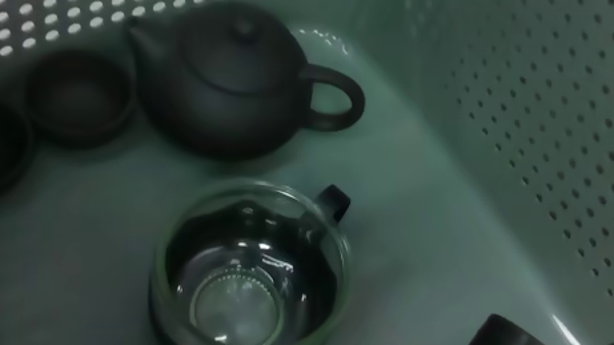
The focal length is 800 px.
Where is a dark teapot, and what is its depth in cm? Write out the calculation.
Location: (228, 79)
Opposite edges: (232, 1), (263, 153)
Apparent size = sqrt((263 - 232)**2 + (153 - 1)**2) = 155 px
True size ~ 7.3 cm
Depth = focal length * true size / apparent size = 800 * 7.3 / 155 = 37.7 cm
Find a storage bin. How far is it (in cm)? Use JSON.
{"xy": [550, 167], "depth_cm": 36.6}
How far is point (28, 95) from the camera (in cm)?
36.2
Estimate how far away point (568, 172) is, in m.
0.36
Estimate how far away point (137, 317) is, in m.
0.34
